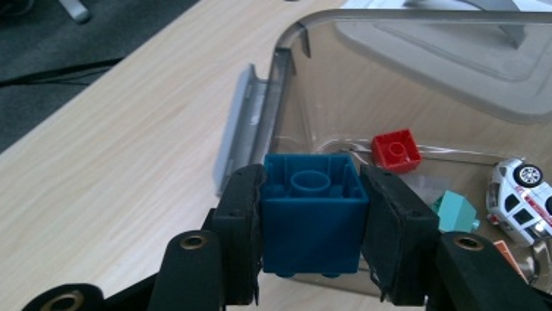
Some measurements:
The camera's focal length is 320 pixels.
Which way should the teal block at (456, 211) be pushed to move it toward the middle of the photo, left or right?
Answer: left
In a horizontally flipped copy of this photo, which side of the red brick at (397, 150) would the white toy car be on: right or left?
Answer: left
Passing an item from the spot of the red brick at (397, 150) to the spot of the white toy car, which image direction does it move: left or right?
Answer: right
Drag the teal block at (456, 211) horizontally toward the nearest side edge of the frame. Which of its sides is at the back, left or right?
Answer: left
